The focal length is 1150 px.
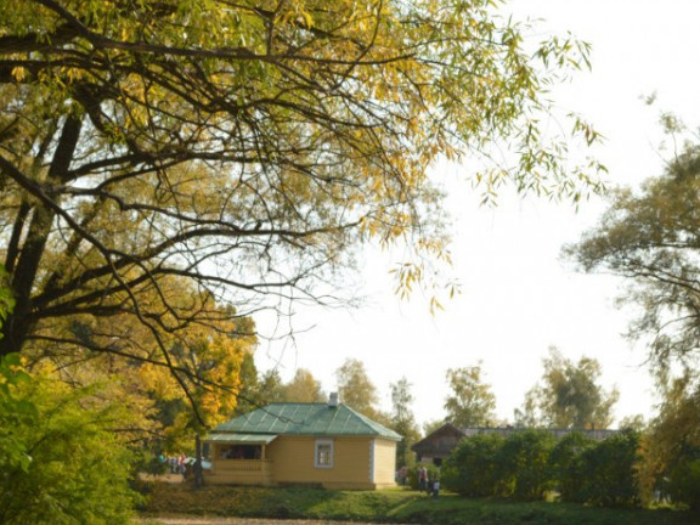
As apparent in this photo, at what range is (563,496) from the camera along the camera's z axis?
44.2 metres

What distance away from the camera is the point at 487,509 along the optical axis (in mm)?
42401

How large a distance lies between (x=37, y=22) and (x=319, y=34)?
5.19ft

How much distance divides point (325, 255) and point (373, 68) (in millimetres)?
5600

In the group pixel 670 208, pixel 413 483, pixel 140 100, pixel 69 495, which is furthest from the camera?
pixel 413 483

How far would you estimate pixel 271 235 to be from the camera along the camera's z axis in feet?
36.3

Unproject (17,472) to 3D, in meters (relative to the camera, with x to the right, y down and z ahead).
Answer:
(-3.18, 2.00, 10.93)

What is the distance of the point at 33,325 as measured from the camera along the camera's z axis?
48.5 ft

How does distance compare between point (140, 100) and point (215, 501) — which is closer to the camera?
point (140, 100)

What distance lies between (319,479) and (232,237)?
37.4m

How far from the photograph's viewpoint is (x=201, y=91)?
6.70 metres

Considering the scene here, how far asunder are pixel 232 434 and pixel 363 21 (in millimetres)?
44694

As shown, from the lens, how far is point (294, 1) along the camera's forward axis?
6.03m

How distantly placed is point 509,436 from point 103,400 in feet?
87.7

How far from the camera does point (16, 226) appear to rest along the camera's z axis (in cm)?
1482

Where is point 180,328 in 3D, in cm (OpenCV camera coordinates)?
(-149, 59, 1015)

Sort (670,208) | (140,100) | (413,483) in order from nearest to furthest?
(140,100) → (670,208) → (413,483)

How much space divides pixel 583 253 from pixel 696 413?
596 centimetres

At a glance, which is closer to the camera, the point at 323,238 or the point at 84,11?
the point at 84,11

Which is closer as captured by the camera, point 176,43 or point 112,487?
point 176,43

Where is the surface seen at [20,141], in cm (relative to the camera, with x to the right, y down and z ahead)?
(-412, -150, 1454)

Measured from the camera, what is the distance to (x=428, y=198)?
27.9 feet

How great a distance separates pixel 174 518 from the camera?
1538 inches
